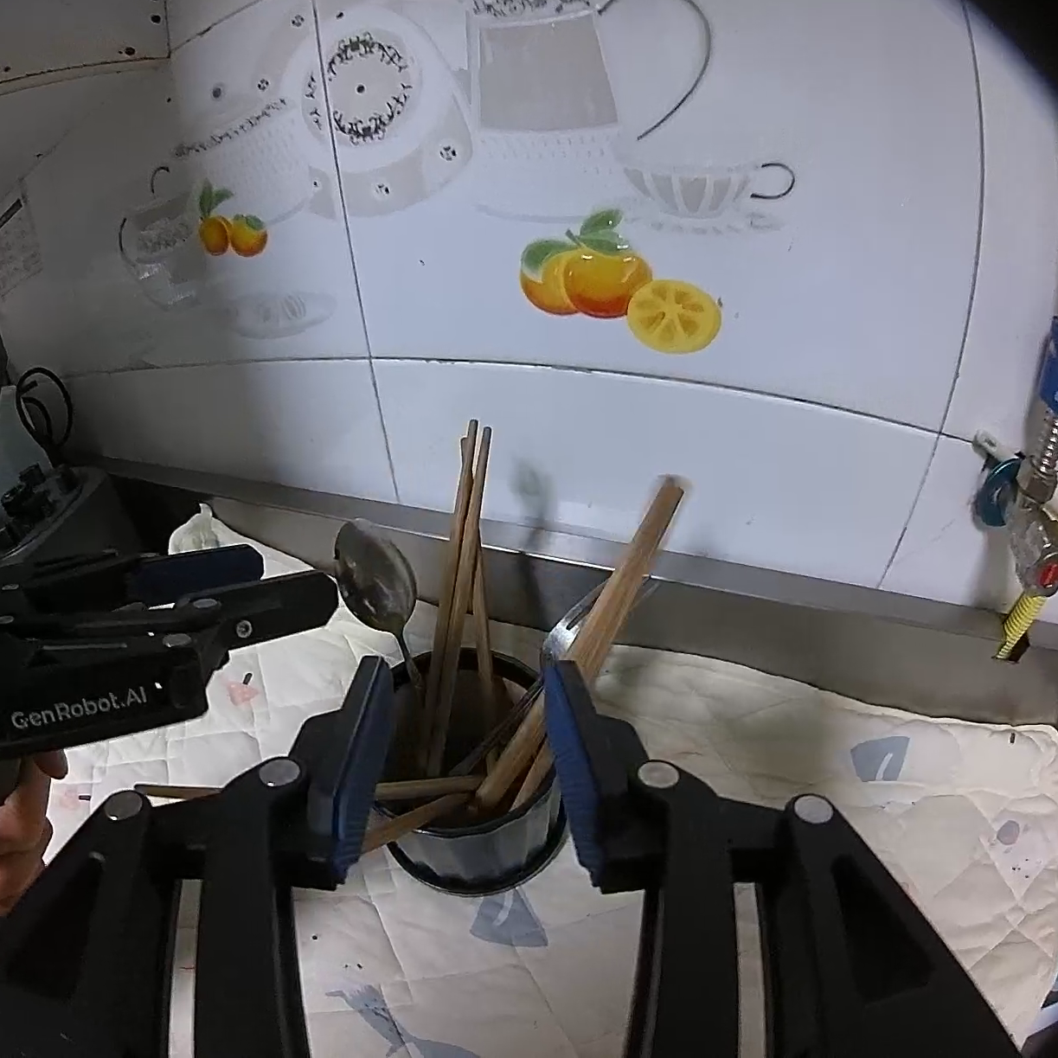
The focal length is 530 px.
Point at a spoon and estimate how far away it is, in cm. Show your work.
Pixel: (377, 583)
Endpoints: (365, 624), (415, 582)
Span in pixels = √((415 − 365)² + (624 − 582)²) = 65 px
True span ≈ 3.3 cm
Depth = focal length × true span ÷ span in pixels = 530 × 3.3 ÷ 65 = 26.9 cm
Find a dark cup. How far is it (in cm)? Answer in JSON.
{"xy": [459, 856], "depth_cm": 21.6}
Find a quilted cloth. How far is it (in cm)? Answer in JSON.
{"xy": [397, 950], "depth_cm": 23.2}
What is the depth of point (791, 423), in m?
0.231
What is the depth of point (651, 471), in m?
0.284
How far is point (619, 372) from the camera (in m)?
0.259
